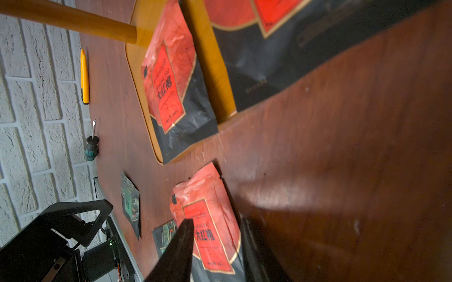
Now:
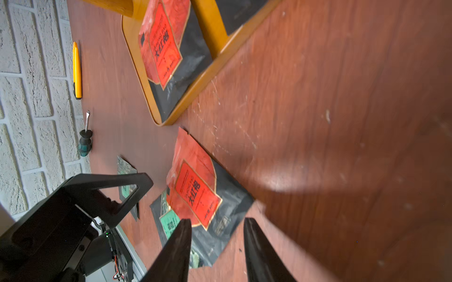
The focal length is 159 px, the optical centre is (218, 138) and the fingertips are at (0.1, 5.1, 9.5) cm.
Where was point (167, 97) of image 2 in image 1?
[169, 142]
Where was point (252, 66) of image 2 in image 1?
[264, 135]
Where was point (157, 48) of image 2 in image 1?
[160, 90]
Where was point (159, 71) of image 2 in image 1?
[162, 115]
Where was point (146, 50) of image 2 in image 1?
[148, 85]
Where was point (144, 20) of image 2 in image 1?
[147, 54]
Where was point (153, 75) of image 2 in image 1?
[155, 113]
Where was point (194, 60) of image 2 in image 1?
[198, 120]
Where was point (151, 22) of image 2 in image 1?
[154, 59]
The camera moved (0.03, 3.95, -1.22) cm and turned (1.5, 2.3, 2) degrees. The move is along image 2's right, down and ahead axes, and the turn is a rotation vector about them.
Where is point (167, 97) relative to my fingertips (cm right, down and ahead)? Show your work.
Same point in image 1: (169, 142)
Lens distortion: small
With the camera's turn undone = (169, 142) rotated by (-1.5, -2.3, -2) degrees = (162, 148)
Parallax in y = 148 - 97 = 51 px
Pixels from centre = 148 - 138 = 10 px
Depth = (focal length · move down - pixels from centre · move ahead) / parallax = (159 · 3.95 - 10 · (-1.22)) / 51 = (628.05 - (-12.2)) / 51 = 640.25 / 51 = 12.6 cm
Right of the camera ≈ -4.0 cm
Down from the camera ≈ -3.0 cm
From the fingertips = (right, down, depth) - fingertips = (-4.0, -3.0, 12.6) - (0.1, 5.1, 9.5) = (-4.1, -8.1, 3.1) cm
Between the fingers? no
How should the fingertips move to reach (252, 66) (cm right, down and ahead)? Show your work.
Same point in image 1: (264, 135)
Lens distortion: small
With the camera's turn undone = (264, 135) rotated by (-1.5, -2.3, -2) degrees = (257, 138)
Parallax in y = 138 - 66 = 72 px
Pixels from centre = 138 - 138 = 0 px
Depth = (focal length · move down - pixels from centre · move ahead) / parallax = (159 · 3.95 - 0 · (-1.22)) / 72 = (628.05 - 0) / 72 = 628.05 / 72 = 8.7 cm
Right of the camera ≈ 1.8 cm
Down from the camera ≈ -3.7 cm
From the fingertips = (right, down, depth) - fingertips = (1.8, -3.7, 8.7) - (0.1, 5.1, 9.5) = (1.7, -8.8, -0.8) cm
Between the fingers? no
